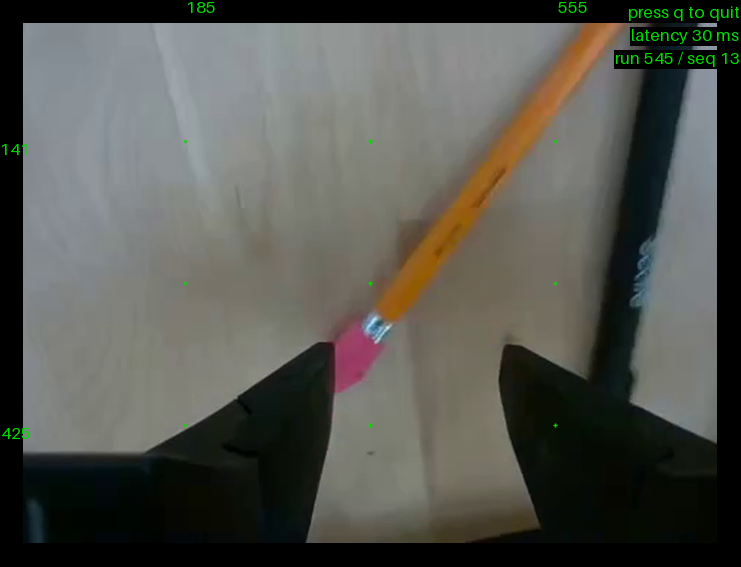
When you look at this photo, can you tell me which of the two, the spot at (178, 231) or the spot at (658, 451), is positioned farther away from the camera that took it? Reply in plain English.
Looks like the spot at (178, 231).
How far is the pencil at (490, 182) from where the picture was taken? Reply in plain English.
Roughly 4.4 inches from the viewpoint.
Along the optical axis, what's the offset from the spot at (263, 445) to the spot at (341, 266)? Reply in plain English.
Estimated 2.3 inches.
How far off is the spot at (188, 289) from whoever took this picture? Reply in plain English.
Maybe 4.7 inches.
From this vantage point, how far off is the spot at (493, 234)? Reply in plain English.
The spot at (493, 234) sits about 4.8 inches away.
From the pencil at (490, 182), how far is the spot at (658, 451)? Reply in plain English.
It comes to 2.8 inches.
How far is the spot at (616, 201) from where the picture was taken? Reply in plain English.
It's about 4.8 inches away.
